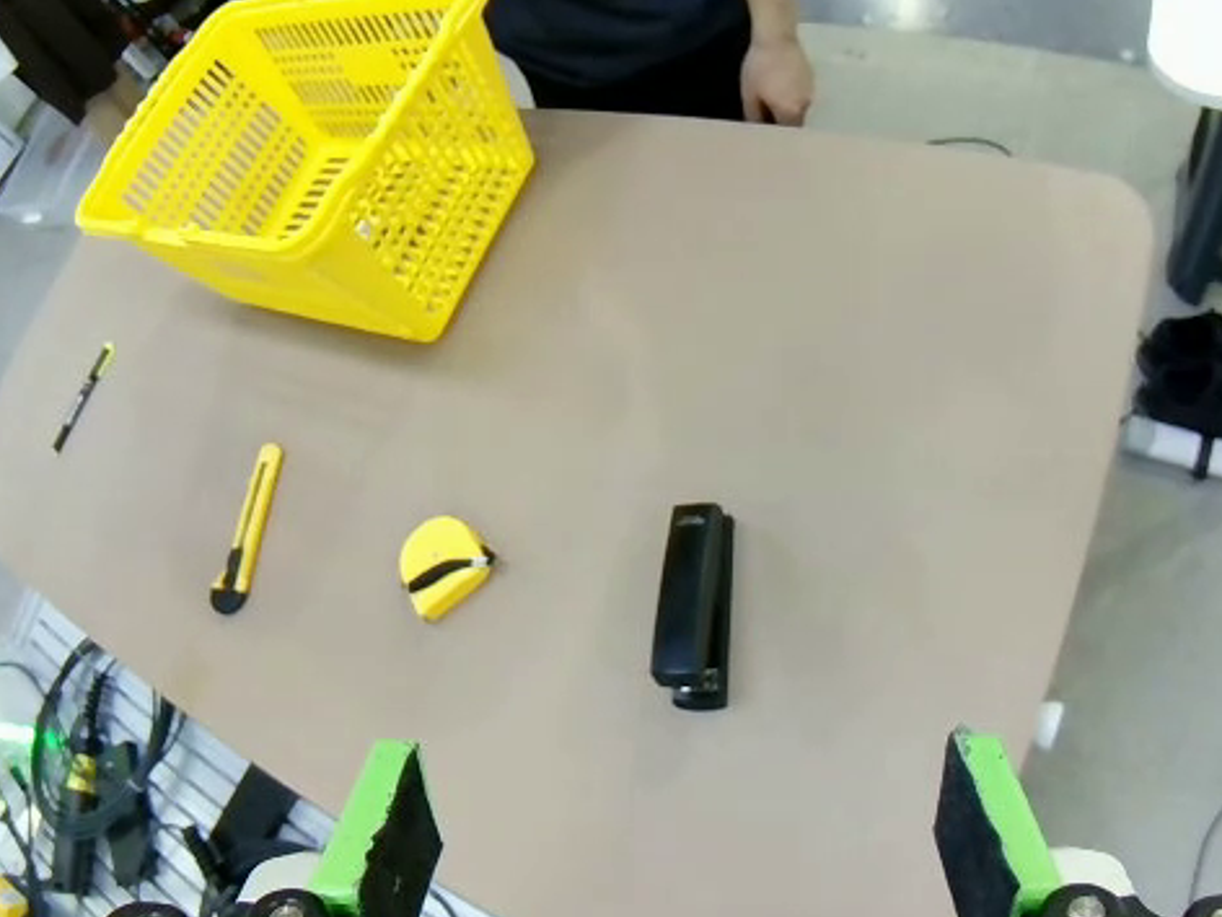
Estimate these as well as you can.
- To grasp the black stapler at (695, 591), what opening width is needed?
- Best guess: 0.040 metres.
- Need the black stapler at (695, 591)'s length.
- Estimated 0.120 metres.
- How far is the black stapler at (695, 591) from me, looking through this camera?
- About 0.528 metres.
